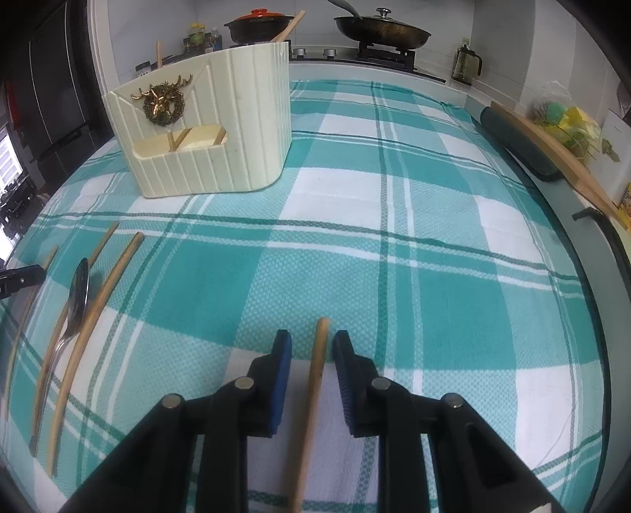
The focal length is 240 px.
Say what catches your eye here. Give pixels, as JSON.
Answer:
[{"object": "cream utensil holder", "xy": [205, 130]}]

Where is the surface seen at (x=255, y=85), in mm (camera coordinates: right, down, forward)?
(-38, -128, 126)

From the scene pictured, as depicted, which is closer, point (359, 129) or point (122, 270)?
point (122, 270)

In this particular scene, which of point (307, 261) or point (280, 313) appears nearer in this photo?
point (280, 313)

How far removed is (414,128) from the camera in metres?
0.30

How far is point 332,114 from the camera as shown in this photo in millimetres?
314

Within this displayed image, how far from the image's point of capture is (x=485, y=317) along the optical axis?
0.13 m

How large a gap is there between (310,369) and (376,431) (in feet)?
0.18

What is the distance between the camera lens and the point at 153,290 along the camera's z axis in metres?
0.14

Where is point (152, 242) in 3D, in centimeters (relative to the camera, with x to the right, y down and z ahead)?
(-13.0, -2.5, 16.7)

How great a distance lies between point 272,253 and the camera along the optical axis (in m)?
0.16

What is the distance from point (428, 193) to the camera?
20.1 cm

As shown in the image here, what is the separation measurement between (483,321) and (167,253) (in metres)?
0.23

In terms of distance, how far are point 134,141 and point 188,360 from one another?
0.19m

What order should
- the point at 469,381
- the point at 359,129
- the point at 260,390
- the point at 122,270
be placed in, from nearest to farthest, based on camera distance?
the point at 260,390 < the point at 469,381 < the point at 122,270 < the point at 359,129

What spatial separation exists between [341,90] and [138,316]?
53.9 cm

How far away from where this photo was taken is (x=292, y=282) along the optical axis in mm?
147

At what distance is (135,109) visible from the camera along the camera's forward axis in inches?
4.72
